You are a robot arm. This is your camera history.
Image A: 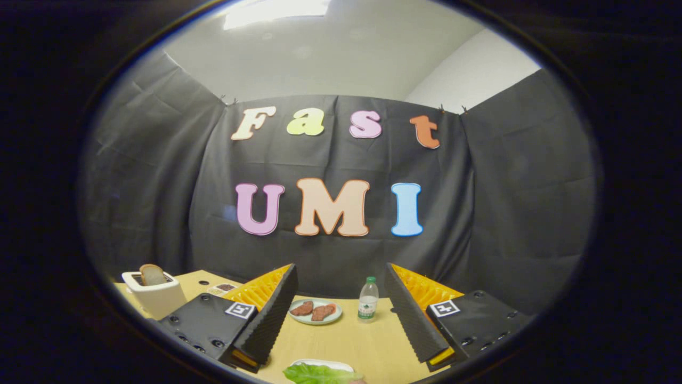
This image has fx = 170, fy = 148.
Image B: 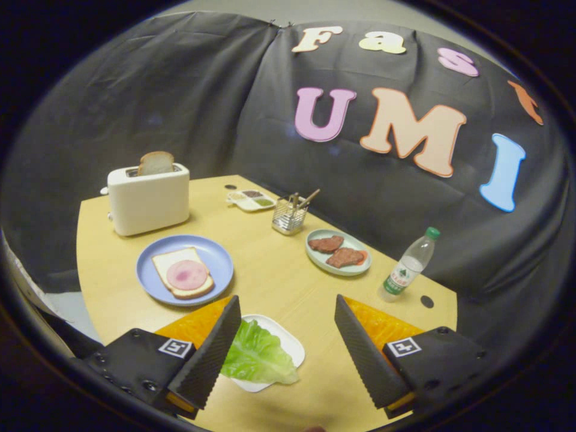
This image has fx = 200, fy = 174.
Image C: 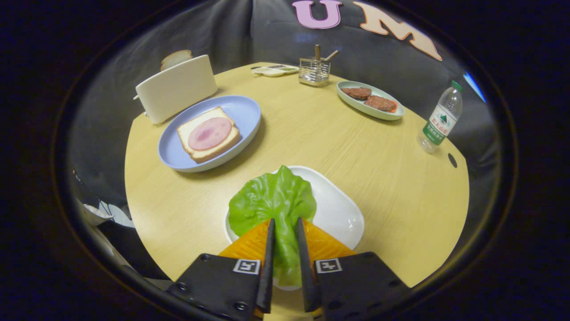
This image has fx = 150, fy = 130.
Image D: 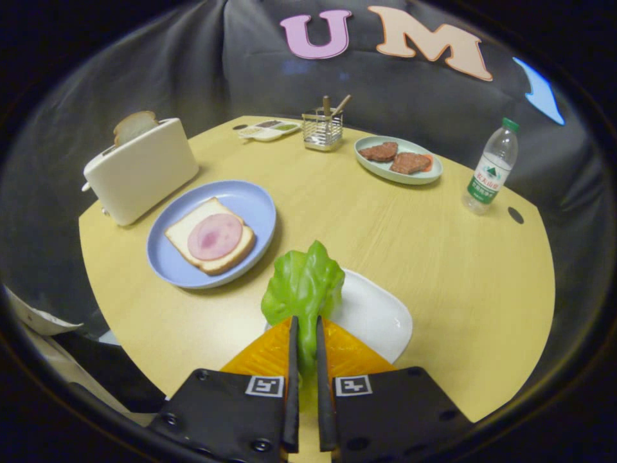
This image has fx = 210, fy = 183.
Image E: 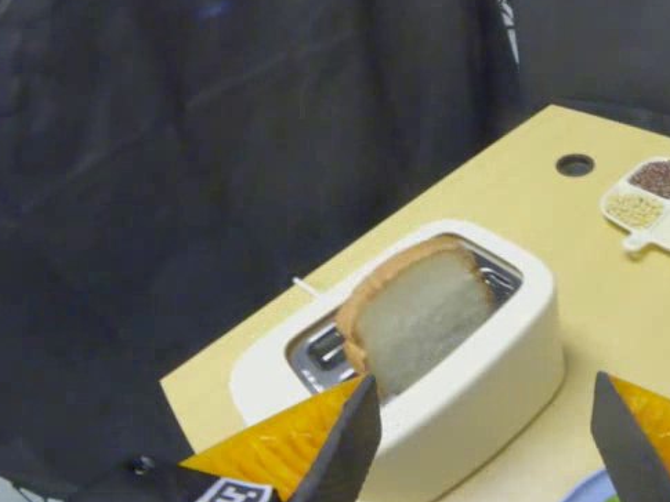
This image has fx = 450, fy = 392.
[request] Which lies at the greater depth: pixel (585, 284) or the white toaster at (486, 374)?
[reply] Pixel (585, 284).
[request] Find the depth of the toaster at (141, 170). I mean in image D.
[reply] 0.285 m.
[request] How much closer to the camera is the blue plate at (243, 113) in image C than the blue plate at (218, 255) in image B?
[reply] 0.155 m.
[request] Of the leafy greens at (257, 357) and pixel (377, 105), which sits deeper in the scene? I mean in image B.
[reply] Pixel (377, 105).
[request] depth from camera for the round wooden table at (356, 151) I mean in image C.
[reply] 0.235 m.
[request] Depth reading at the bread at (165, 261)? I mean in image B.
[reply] 0.356 m.
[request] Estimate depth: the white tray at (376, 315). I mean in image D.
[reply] 0.210 m.
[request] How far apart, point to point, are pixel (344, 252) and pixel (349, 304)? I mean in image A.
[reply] 0.305 m.
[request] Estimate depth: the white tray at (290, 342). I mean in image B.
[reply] 0.276 m.
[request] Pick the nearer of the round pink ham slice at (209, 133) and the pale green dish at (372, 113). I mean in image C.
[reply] The round pink ham slice.
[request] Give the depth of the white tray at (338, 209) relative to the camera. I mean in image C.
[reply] 0.170 m.
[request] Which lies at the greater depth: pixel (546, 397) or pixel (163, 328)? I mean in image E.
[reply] Pixel (163, 328).
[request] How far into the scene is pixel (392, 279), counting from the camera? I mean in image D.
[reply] 0.252 m.
